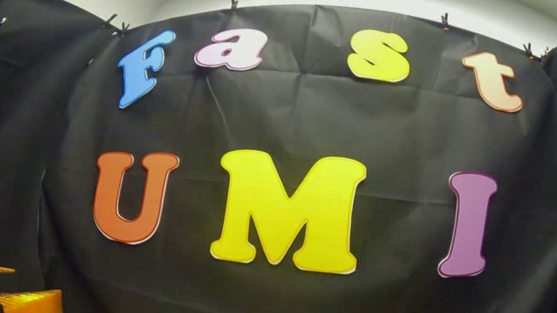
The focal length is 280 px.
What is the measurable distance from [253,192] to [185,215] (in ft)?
0.642

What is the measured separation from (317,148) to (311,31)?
545 millimetres

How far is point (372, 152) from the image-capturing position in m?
0.687

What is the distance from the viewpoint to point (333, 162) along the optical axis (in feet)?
2.232

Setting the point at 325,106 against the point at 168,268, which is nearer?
the point at 168,268

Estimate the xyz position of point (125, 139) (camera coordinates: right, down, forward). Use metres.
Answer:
(-0.502, -0.093, 0.806)

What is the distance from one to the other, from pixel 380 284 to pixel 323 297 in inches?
5.73

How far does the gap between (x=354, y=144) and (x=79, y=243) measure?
0.931 meters

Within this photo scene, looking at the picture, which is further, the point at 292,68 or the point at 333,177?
the point at 292,68

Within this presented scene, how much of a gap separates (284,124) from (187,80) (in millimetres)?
384

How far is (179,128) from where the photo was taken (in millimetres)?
784

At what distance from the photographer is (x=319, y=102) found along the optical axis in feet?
2.534

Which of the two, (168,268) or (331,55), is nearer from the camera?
(168,268)

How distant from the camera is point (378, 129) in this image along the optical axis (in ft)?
2.350

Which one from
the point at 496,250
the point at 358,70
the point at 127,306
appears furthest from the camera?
the point at 358,70

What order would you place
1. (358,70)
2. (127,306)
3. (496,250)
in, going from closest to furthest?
1. (496,250)
2. (127,306)
3. (358,70)

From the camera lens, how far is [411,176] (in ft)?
2.117

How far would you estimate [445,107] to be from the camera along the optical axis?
0.723 metres

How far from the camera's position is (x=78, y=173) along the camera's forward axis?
781 mm

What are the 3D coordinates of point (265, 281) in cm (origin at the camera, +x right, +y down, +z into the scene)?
(-3.7, 33.7, 58.8)

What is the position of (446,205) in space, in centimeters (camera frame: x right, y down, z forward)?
(43.2, 12.3, 60.0)

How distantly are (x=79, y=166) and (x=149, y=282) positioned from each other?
53.4 centimetres

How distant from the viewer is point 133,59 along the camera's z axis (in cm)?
95.5
